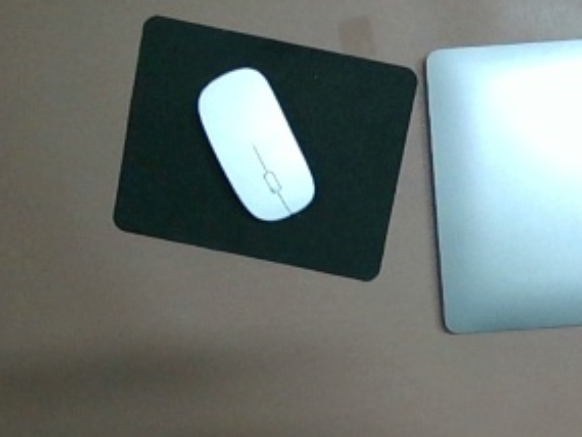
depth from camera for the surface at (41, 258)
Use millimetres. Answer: Around 647 millimetres.
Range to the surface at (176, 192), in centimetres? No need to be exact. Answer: Roughly 62 centimetres from the viewpoint.
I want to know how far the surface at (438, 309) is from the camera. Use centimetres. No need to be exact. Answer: Around 59 centimetres.
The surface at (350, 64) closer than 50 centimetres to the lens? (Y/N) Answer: N
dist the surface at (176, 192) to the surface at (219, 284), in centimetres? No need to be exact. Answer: 8 centimetres or so.
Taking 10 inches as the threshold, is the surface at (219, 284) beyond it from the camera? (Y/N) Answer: Y
